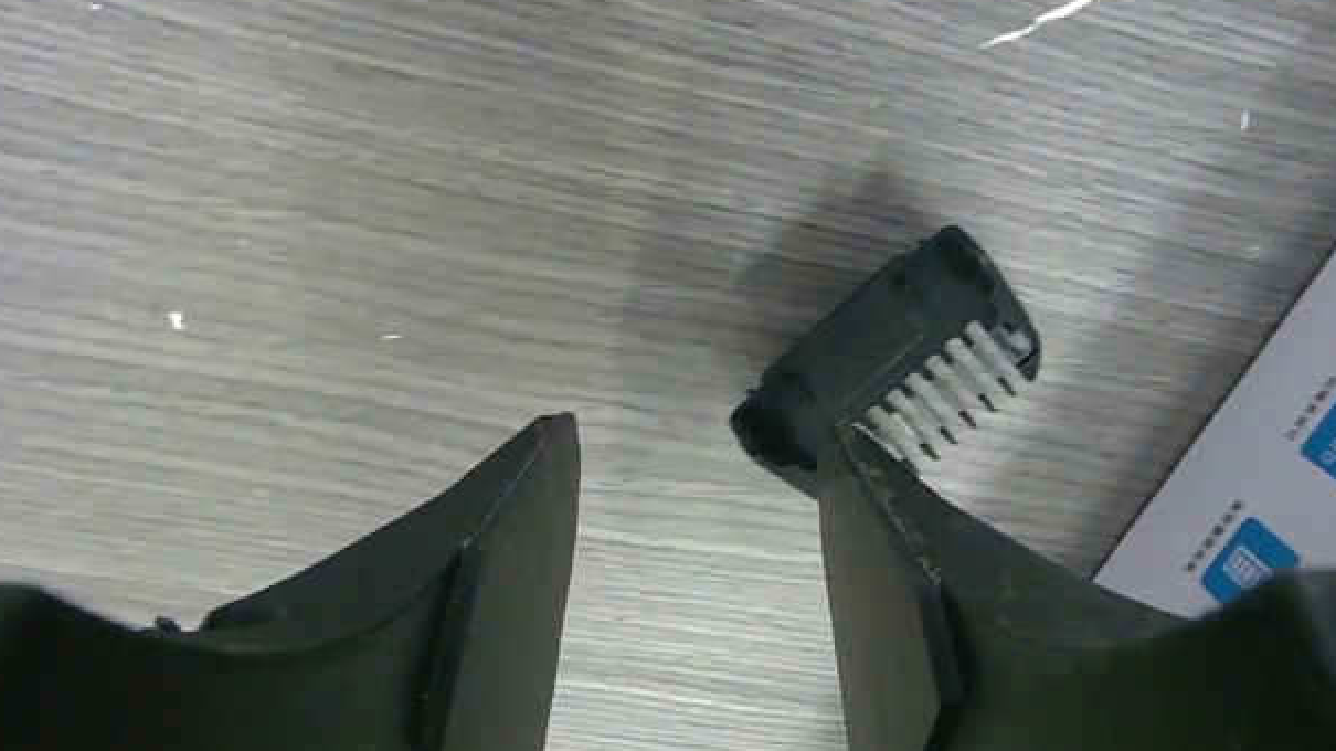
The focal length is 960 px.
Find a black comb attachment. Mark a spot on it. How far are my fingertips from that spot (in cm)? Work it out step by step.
Where the fingertips would meet: pixel (690, 440), depth ≈ 14.9 cm
Black comb attachment: pixel (908, 363), depth ≈ 16.2 cm
Forward = object depth − fingertip depth = 16.2 − 14.9 = 1.3 cm
Right of the fingertips ≈ 3.7 cm
Down from the fingertips ≈ -1.1 cm
Straight-line distance = √(forward² + right² + down²) = √(1.3² + 3.7² + (-1.1)²) = 4.1 cm
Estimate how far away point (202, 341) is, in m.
0.167
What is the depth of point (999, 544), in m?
0.093
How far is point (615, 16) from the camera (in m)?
0.155
